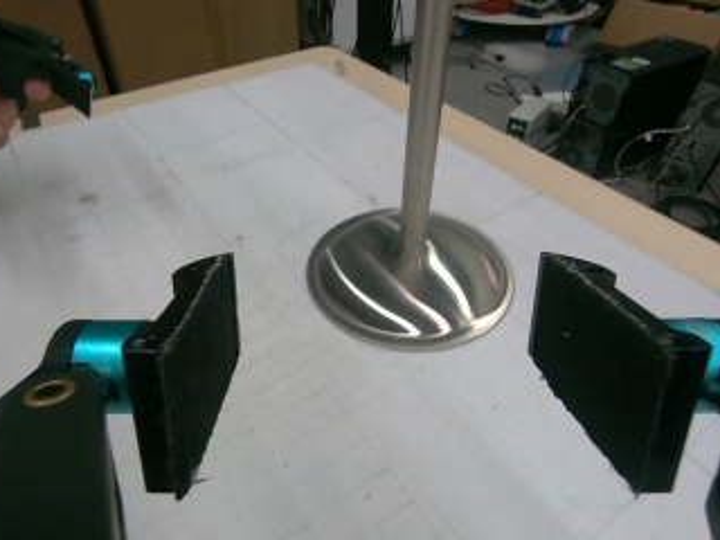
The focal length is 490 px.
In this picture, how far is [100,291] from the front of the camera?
34.0cm

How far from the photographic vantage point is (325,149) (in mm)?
491

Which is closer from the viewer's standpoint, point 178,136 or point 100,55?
point 178,136

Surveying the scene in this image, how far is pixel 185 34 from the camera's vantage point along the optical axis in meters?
1.772

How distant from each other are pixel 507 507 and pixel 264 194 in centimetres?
30.8

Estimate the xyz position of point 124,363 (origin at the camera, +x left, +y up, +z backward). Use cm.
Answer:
(3.2, -1.3, -6.4)

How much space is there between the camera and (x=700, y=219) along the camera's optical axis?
1497mm

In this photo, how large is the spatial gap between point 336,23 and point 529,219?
220.7cm

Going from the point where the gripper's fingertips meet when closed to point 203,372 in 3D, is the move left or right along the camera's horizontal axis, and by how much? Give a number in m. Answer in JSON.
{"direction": "left", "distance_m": 0.028}

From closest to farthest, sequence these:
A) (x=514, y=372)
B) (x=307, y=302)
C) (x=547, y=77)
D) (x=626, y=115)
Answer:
(x=514, y=372) < (x=307, y=302) < (x=626, y=115) < (x=547, y=77)

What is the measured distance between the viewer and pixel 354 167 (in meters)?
0.467

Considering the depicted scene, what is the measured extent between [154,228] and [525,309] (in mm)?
294

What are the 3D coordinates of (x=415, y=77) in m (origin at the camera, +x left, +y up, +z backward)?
(-0.030, 0.105, -0.269)

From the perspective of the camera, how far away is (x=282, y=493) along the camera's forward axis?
238mm

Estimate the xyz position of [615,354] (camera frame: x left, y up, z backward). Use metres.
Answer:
(-0.040, -0.013, -0.078)

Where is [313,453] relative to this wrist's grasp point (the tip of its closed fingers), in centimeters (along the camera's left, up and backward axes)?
(2.7, -8.9, -14.1)

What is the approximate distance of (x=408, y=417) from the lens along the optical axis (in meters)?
0.271

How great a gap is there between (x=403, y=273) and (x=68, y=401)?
296 millimetres

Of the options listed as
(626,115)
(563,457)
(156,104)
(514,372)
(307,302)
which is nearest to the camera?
(563,457)

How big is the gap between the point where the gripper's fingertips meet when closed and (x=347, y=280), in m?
0.231

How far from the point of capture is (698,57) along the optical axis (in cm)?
152.0

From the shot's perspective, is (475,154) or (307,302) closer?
(307,302)

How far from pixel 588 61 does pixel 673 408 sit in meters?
1.721

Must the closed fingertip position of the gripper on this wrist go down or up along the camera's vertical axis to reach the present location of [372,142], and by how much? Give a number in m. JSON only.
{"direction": "up", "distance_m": 0.137}

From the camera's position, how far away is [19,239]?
38.3cm

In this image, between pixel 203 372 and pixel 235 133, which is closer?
pixel 203 372

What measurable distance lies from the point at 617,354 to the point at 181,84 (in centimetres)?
70.9
